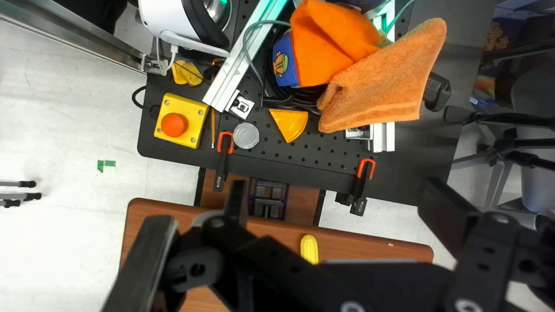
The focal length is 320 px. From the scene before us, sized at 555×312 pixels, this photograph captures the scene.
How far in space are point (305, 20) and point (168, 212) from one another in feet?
1.325

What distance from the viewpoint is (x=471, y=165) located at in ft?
4.692

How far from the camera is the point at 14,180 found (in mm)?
1369

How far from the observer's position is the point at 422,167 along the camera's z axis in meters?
0.608

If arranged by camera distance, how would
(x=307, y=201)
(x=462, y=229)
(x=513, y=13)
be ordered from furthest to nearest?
(x=513, y=13)
(x=307, y=201)
(x=462, y=229)

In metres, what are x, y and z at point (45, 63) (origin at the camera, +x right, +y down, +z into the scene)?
(-0.938, -0.376, 1.282)

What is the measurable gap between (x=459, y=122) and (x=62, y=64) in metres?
1.427

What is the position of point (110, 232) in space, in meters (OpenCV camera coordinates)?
(-0.761, 0.344, 1.443)

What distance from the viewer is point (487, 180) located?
151.9cm

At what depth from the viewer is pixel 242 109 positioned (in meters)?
0.556

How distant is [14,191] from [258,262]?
5.619 ft

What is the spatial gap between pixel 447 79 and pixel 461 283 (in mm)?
597

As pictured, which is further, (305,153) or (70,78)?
(70,78)

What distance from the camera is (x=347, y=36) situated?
43.8 centimetres

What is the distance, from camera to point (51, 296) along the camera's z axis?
1.487 m

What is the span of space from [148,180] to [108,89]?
0.415m

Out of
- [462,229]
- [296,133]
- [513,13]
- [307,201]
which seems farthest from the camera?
[513,13]

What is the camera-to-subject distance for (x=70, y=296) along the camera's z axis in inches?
58.74

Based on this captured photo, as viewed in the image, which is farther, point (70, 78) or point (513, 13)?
point (70, 78)

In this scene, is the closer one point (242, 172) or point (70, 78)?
point (242, 172)

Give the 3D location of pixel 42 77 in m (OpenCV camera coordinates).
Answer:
(-0.958, -0.322, 1.292)

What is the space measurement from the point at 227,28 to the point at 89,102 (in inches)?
41.25

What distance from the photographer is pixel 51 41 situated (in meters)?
1.267
